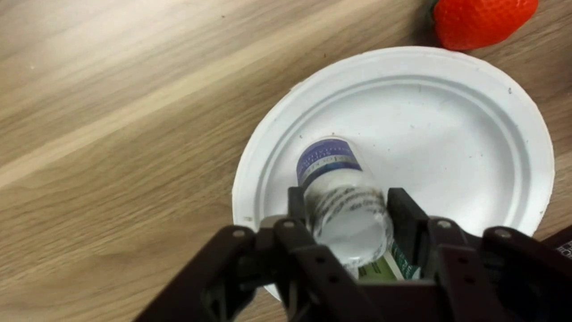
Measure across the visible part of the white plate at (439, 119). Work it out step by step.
True size: about 19.1 cm
Opposite edges: (251, 136), (551, 143)
Apparent size = sqrt((551 - 251)^2 + (143 - 136)^2) = 300 px
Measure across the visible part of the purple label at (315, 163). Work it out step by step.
True size: about 3.6 cm
Opposite edges: (296, 170), (351, 151)
Apparent size = sqrt((351 - 296)^2 + (170 - 151)^2) = 58 px
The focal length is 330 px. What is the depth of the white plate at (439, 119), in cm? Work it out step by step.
Depth = focal length * true size / apparent size = 330 * 19.1 / 300 = 21.0 cm
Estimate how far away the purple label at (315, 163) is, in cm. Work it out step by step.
Depth = focal length * true size / apparent size = 330 * 3.6 / 58 = 20.5 cm
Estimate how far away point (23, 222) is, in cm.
24.0
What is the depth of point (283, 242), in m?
0.113
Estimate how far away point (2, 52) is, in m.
0.198
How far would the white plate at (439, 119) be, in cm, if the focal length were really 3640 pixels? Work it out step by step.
Depth = focal length * true size / apparent size = 3640 * 19.1 / 300 = 231.7 cm
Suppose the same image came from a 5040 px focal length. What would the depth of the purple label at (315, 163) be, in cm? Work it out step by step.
Depth = focal length * true size / apparent size = 5040 * 3.6 / 58 = 312.8 cm
